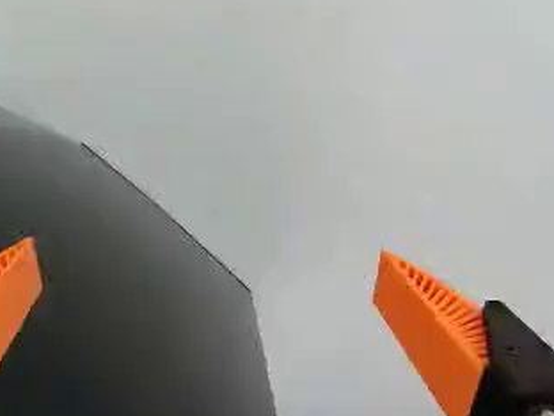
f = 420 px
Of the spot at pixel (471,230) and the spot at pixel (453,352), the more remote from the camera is the spot at pixel (471,230).
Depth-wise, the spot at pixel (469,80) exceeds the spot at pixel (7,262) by 0.776 m.
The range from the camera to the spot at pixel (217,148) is 0.870 m.
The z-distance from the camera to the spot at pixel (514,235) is 0.941 m.
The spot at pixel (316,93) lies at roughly 0.887 m from the camera.
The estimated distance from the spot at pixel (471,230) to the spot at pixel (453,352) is 0.858 m.
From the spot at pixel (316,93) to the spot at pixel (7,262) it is 0.803 m.
